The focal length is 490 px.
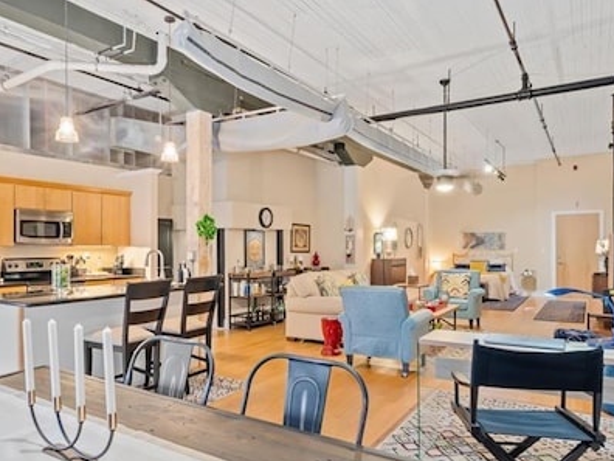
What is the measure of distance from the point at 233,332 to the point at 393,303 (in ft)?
10.8

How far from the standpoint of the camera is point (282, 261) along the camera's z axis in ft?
31.3

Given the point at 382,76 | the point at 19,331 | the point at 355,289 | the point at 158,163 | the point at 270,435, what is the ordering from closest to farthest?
the point at 270,435, the point at 19,331, the point at 355,289, the point at 382,76, the point at 158,163

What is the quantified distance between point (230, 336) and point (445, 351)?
11.5 feet

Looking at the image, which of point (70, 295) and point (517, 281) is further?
point (517, 281)

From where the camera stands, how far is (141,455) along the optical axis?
139cm

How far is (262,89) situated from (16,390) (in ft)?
10.6

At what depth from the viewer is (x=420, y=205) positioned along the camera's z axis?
14140 millimetres

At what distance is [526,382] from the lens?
88.0 inches

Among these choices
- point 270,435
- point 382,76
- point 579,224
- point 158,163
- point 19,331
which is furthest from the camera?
point 579,224

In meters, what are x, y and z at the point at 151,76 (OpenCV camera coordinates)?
(-1.67, -1.64, 5.16)

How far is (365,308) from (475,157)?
886cm

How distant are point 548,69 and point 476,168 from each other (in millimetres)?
7624

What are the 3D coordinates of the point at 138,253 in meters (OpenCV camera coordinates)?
(-2.51, 0.34, 7.18)

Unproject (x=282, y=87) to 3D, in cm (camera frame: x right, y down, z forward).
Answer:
(-24, -136, 468)

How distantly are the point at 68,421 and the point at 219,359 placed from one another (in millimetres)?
4094

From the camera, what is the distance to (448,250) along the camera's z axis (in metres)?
14.5

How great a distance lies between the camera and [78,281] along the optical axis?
6.15 meters

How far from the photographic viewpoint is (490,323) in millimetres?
8486

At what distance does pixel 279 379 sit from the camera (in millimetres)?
4722

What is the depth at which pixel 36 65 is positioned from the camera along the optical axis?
235 inches

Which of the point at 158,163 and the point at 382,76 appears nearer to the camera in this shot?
the point at 382,76

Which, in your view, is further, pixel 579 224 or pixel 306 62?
pixel 579 224
